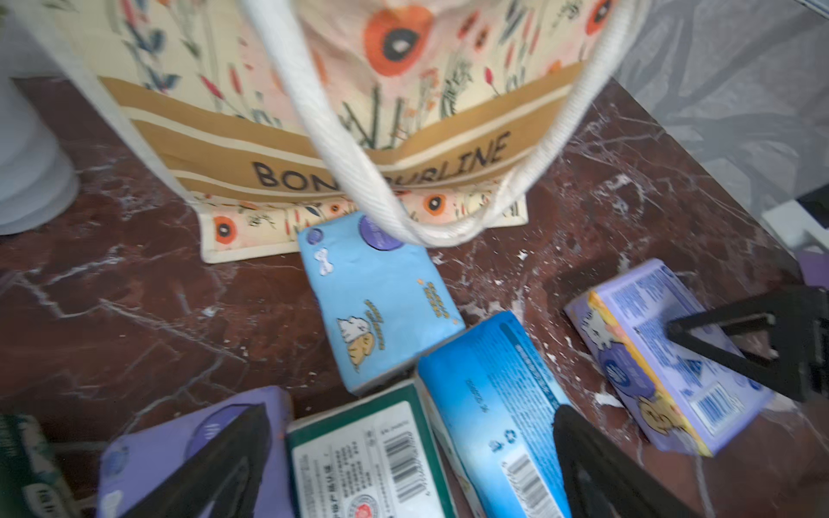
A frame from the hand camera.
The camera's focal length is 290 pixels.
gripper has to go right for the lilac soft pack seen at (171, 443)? Nope.
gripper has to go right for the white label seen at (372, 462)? Nope.
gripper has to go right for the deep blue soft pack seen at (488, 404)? Yep.
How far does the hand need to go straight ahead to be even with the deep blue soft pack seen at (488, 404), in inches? About 2.8 in.
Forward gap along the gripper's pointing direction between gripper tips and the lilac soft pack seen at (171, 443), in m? About 0.042 m.
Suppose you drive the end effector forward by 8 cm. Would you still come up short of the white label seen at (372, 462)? Nope.
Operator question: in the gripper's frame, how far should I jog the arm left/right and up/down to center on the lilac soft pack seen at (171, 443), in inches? Left: 5.5 in / down: 3.1 in.
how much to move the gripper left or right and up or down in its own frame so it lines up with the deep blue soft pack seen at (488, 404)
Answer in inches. Right: 2.0 in / down: 3.3 in.
